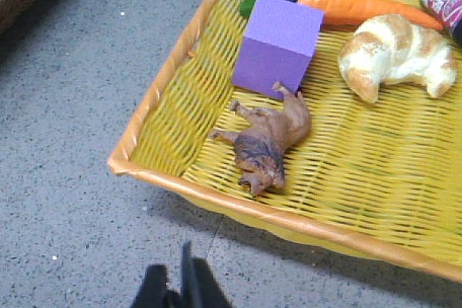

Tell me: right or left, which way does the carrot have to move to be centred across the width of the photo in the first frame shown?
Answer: left
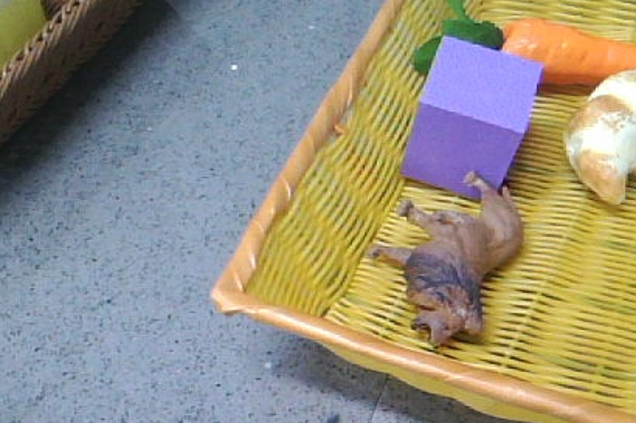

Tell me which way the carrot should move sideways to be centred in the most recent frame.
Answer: left
